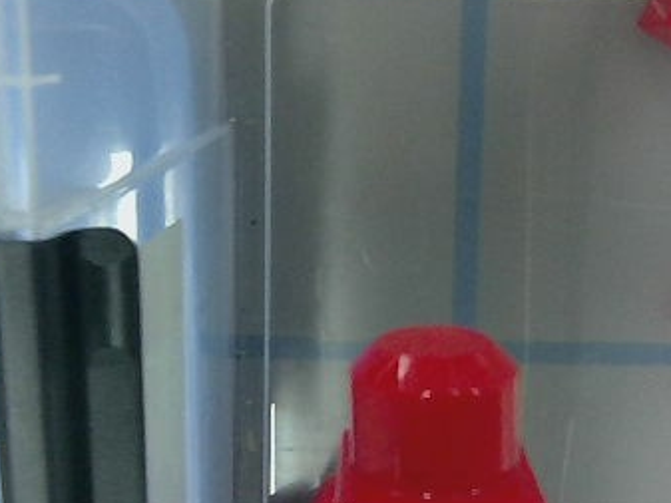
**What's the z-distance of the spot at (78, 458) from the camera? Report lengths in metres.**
~0.212 meters

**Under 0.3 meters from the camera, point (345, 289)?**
nope

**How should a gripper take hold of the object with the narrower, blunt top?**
Close gently on the opposite sides of its narrow top, since the surface looks smooth and shiny.

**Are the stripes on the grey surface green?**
No, they are blue.

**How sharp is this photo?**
It is rather soft and grainy, with little fine detail.

